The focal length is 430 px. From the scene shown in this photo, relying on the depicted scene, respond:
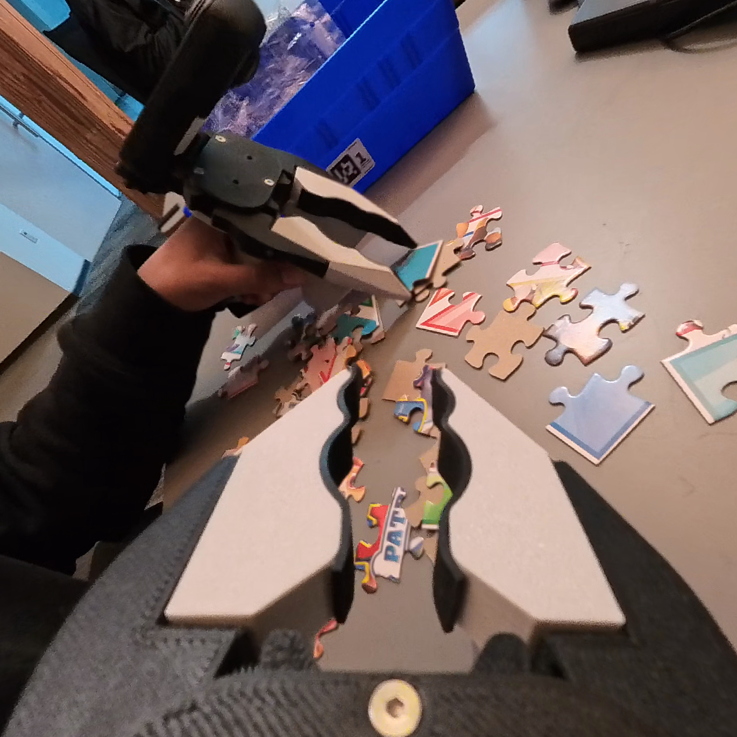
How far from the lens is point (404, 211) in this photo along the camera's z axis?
0.390 metres

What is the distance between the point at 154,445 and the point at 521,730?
1.328ft

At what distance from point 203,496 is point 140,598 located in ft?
0.071

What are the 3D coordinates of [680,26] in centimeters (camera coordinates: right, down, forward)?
(21.0, -22.5, 30.0)

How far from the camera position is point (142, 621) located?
2.43 inches

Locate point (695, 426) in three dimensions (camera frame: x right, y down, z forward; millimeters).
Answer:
(141, 26, 175)

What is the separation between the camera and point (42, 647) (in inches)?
11.01

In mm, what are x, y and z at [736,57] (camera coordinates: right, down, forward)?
(222, -184, 264)

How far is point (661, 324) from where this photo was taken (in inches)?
8.15

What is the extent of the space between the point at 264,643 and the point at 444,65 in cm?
45.4

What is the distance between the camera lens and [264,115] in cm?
52.0

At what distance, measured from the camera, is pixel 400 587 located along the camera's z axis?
8.48 inches

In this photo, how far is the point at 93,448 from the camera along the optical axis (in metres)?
0.361

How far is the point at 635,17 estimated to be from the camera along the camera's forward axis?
1.019 ft

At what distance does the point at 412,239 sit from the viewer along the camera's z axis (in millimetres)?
342
